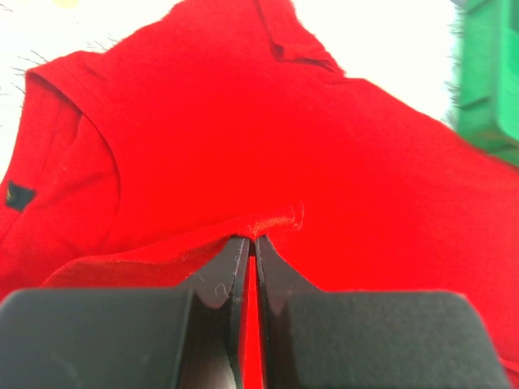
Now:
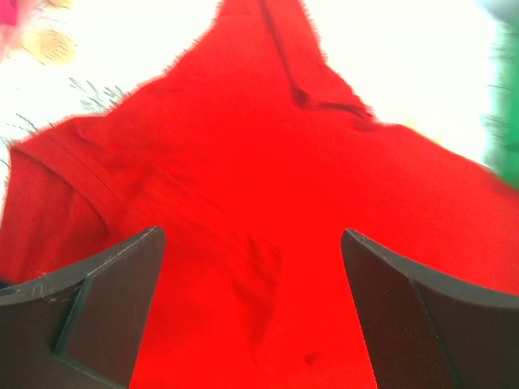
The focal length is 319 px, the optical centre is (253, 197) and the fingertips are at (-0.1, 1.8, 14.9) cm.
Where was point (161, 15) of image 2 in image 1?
out of view
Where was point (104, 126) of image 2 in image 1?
[107, 61]
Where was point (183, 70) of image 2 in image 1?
[176, 18]
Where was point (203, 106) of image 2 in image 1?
[193, 49]
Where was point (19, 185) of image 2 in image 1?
[34, 106]
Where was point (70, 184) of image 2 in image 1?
[79, 108]
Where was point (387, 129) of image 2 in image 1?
[354, 83]
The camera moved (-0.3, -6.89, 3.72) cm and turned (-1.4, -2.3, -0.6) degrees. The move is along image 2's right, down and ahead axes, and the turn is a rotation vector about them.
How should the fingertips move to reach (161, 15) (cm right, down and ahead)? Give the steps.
In image 1: out of view, so can't triangulate
Depth by eye ≈ 24.7 cm
Right of the camera ≈ -7.2 cm
Down from the camera ≈ -14.3 cm
Offset = (right, down, depth) - fingertips = (-7.2, -14.3, 24.7) - (-0.1, 1.8, 14.9) = (-7.1, -16.1, 9.8) cm
Is that point where the fingertips would close? no
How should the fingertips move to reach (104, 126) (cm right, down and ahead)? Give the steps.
In image 1: (107, 61)
Lens distortion: small
Without the rotation = (107, 61) rotated by (1.4, 2.3, 0.6) degrees = (122, 53)
Disparity in y = 53 - 126 = -73 px
Pixels from centre = 53 - 197 = -144 px
Depth = (focal length * move down - pixels from centre * move ahead) / disparity = (319 * (-6.89) - (-144) * 3.72) / (-73) = (-2197.91 - (-535.68)) / (-73) = -1662.23 / (-73) = 22.8 cm
Right of the camera = (x - centre x) * depth / focal length = (104 - 253) * 22.8 / 319 = -10.6 cm
Down from the camera = (y - centre y) * depth / focal length = (126 - 197) * 22.8 / 319 = -5.1 cm
Offset = (right, down, depth) - fingertips = (-10.6, -5.1, 22.8) - (-0.1, 1.8, 14.9) = (-10.5, -6.9, 7.9) cm
Is that point where the fingertips would close? no
